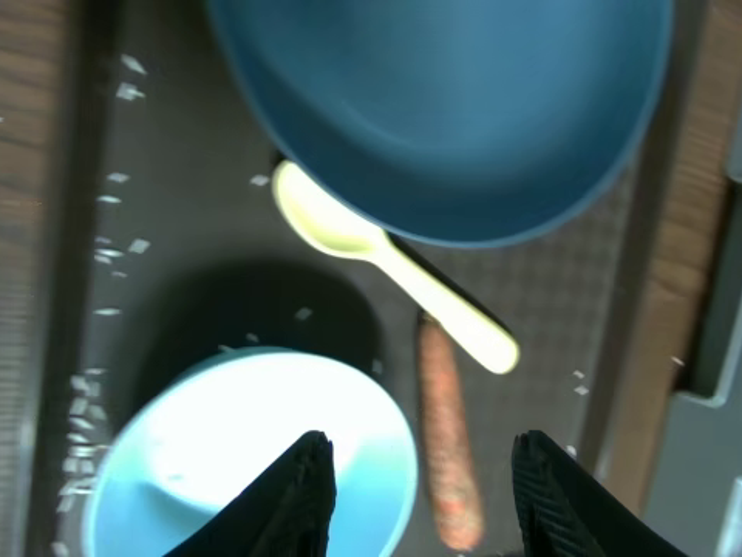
Question: is the yellow spoon at (334, 231) left of the jaws
a) No
b) Yes
Answer: b) Yes

Question: What's the horizontal offset of the black tray at (207, 294) from the tool tip in this view?
a) left: 3.5 inches
b) right: 3.5 inches
Answer: a) left: 3.5 inches

Question: How much more forward travel do the fingers need to be level with the yellow spoon at (334, 231)?
a) 9.4 inches
b) 5.4 inches
c) 16.4 inches
d) 28.7 inches
Answer: b) 5.4 inches

